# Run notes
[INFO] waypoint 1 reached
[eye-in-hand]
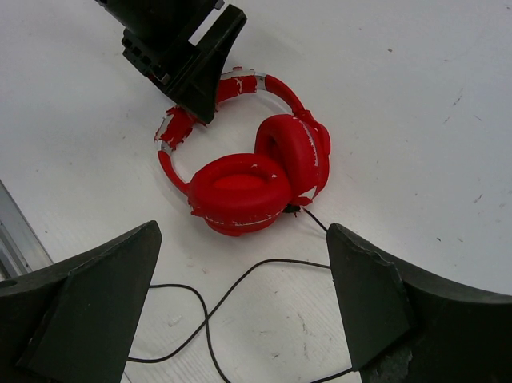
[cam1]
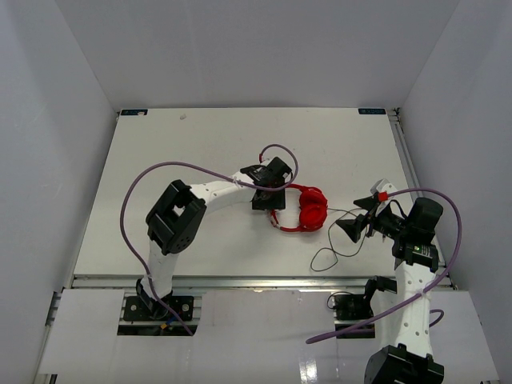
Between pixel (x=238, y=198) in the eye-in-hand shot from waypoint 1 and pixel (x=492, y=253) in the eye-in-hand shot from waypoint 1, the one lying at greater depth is pixel (x=492, y=253) in the eye-in-hand shot from waypoint 1.
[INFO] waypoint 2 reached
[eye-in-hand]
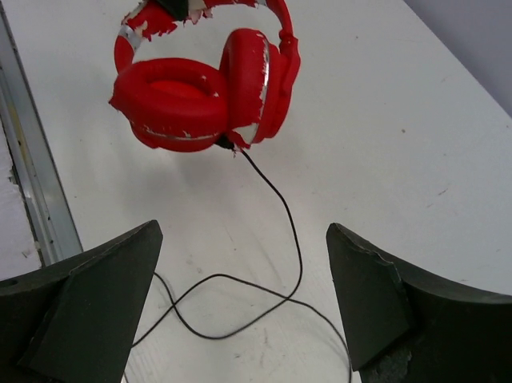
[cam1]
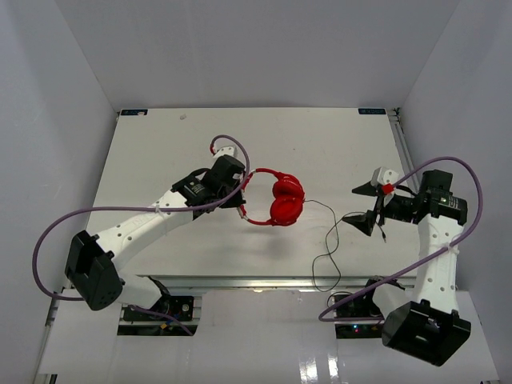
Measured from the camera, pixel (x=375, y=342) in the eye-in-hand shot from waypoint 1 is 0.09 meters away.
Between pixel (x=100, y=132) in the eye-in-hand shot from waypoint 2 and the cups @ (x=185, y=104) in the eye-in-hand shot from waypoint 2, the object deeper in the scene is pixel (x=100, y=132) in the eye-in-hand shot from waypoint 2.
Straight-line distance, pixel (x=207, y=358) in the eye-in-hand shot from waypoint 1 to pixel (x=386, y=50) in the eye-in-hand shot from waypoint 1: 0.44 meters.
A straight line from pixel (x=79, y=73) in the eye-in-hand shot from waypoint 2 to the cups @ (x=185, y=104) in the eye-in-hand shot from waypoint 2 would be 0.33 meters long.
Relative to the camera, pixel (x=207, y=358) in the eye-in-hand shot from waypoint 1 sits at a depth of 0.27 meters.
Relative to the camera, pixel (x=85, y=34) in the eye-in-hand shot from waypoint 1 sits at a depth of 0.45 meters.
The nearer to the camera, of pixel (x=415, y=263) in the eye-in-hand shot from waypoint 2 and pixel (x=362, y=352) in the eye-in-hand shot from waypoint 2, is pixel (x=362, y=352) in the eye-in-hand shot from waypoint 2.
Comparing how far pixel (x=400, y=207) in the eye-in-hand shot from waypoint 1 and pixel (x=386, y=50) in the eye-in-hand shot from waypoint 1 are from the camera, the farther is pixel (x=386, y=50) in the eye-in-hand shot from waypoint 1.
